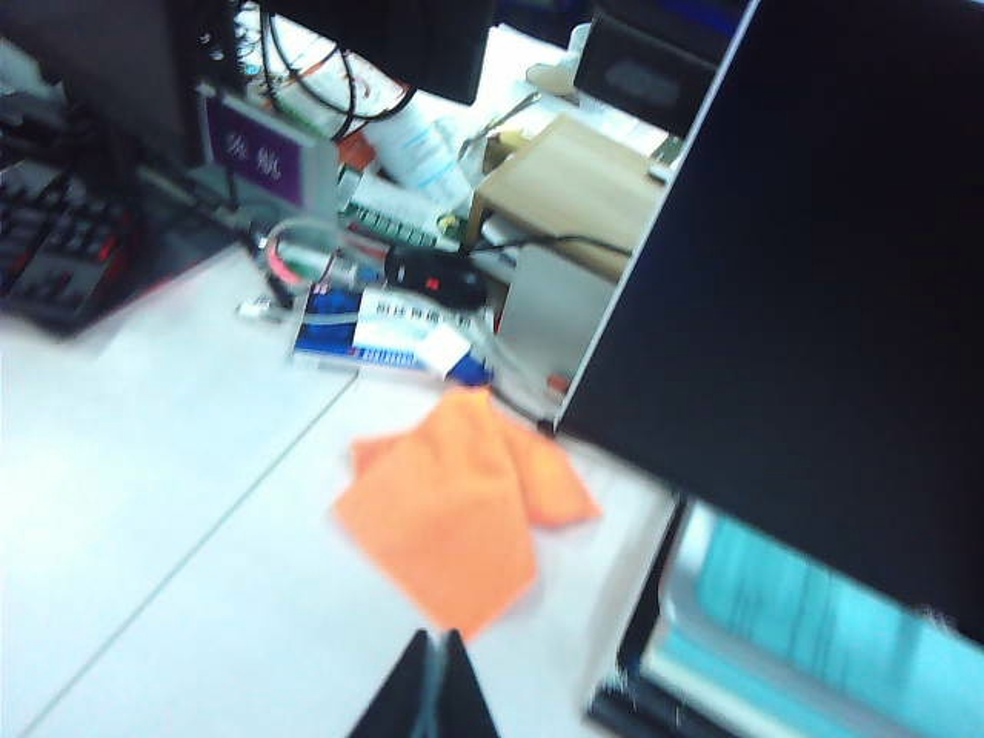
width of the rag? I need it in millimetres. Number only.
187

